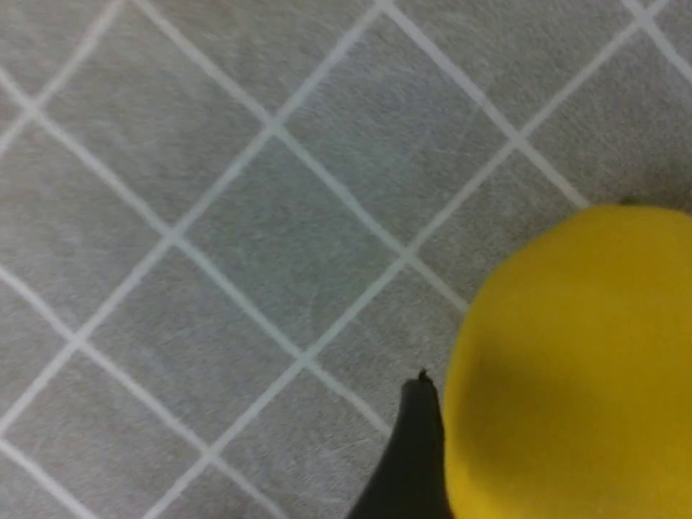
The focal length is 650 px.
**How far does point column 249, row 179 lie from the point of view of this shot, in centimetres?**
18.2 centimetres or so.

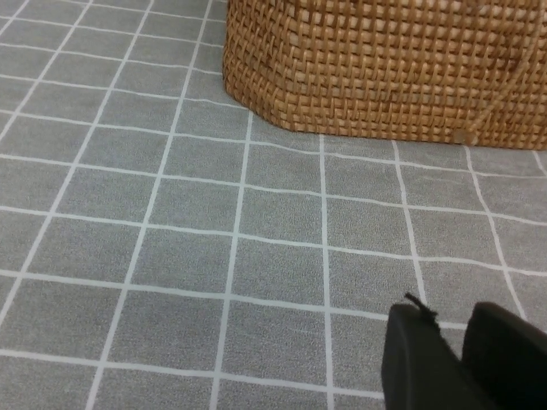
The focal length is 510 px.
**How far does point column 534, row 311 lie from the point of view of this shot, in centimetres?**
26.2 centimetres or so.

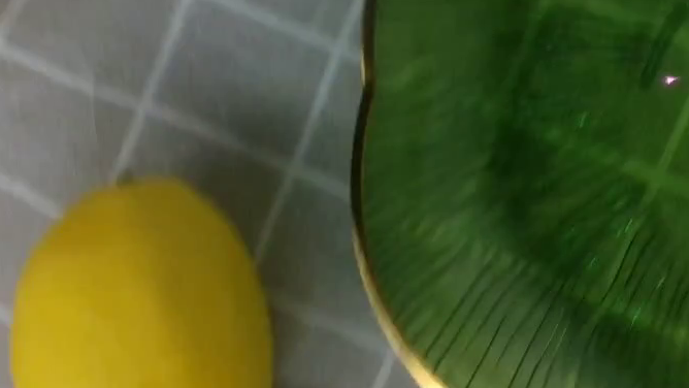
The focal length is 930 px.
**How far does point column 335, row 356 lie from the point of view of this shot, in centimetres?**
28.3 centimetres or so.

